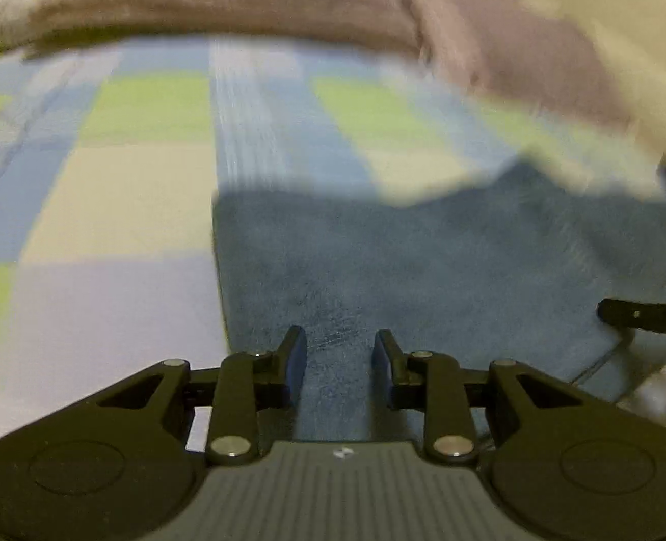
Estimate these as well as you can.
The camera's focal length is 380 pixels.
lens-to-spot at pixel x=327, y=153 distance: 35.9 cm
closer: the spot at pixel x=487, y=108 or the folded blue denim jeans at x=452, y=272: the folded blue denim jeans at x=452, y=272
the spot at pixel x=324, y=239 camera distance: 23.1 cm
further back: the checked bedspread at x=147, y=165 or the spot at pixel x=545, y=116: the spot at pixel x=545, y=116
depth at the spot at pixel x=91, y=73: 40.3 cm
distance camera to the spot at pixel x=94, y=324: 17.7 cm
